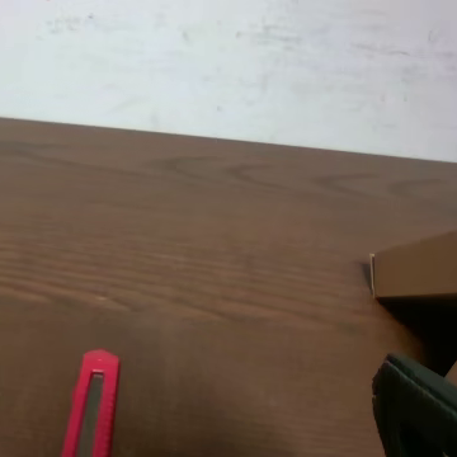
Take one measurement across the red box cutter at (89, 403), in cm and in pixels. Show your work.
True size ≈ 2.5 cm
Opposite edges: (73, 402), (114, 406)
Size in pixels = √((114 − 73)² + (406 − 402)²) = 41 px
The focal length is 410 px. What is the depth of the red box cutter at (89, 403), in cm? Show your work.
Distance from the camera = focal length × true size ÷ size in pixels = 410 × 2.5 ÷ 41 = 25.0 cm
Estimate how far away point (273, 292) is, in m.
0.343
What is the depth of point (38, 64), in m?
0.545
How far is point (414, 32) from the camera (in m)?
0.487
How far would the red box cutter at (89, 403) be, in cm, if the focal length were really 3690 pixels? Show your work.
Distance from the camera = focal length × true size ÷ size in pixels = 3690 × 2.5 ÷ 41 = 225.0 cm
